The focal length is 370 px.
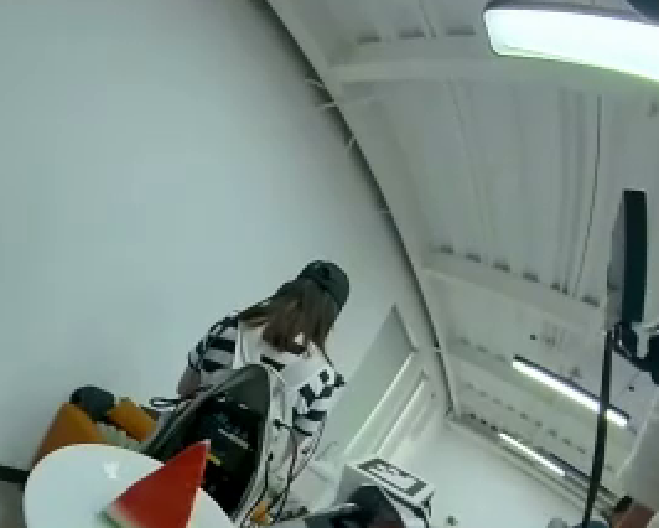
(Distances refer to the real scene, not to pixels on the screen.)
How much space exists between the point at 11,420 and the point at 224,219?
1.416 metres

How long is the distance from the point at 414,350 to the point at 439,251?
1392 millimetres

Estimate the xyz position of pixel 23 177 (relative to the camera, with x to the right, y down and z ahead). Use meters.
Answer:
(-1.019, -0.404, 1.092)

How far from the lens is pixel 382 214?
3.046m

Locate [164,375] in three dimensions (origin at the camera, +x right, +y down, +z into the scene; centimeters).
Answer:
(-82.1, 55.2, 176.0)

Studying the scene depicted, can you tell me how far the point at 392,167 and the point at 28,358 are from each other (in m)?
2.470

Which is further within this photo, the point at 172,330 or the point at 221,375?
the point at 172,330

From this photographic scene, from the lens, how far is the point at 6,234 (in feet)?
3.466

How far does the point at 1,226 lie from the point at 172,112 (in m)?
0.856

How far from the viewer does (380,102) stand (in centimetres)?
251.0

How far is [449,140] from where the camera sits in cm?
250.5

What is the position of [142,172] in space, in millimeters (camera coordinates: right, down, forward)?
(-726, -424, 1489)

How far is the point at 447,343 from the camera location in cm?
455.5

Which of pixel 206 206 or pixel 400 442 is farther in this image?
pixel 400 442

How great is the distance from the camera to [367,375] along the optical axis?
3.668 m

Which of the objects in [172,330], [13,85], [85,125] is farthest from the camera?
[172,330]

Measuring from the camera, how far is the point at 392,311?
11.832 ft

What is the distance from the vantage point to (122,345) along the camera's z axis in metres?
1.531

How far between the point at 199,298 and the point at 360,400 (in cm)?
242.9

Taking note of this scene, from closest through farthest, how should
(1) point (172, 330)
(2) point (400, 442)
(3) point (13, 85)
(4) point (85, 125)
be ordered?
(3) point (13, 85) < (4) point (85, 125) < (1) point (172, 330) < (2) point (400, 442)

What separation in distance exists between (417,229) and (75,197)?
2539 mm

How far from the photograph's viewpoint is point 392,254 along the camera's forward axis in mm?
3314

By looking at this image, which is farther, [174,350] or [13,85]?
[174,350]
